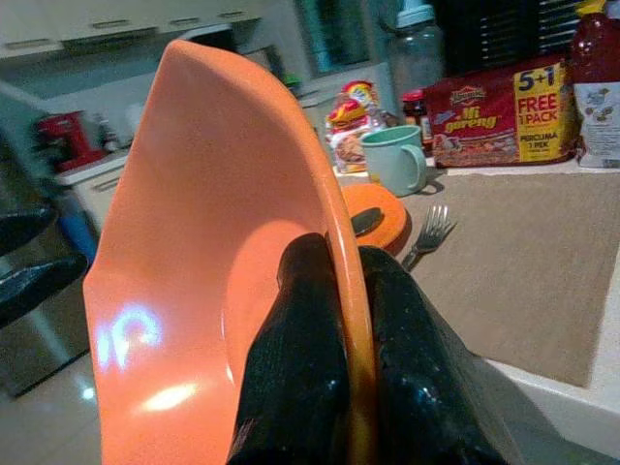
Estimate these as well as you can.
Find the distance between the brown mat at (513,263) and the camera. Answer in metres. Roughly 0.339 m from the viewpoint.
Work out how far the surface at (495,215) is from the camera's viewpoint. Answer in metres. Approximately 0.416 m.
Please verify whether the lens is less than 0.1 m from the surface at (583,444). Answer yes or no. no
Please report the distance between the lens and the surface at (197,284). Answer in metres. The surface at (197,284) sits about 0.206 m away.
